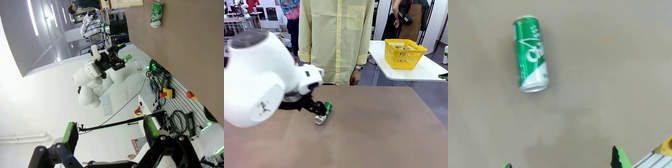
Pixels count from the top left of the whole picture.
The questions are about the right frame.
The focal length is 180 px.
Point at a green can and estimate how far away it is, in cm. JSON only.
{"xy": [530, 54], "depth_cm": 28.8}
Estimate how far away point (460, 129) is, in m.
0.338
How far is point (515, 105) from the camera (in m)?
0.339
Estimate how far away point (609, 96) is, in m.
0.336
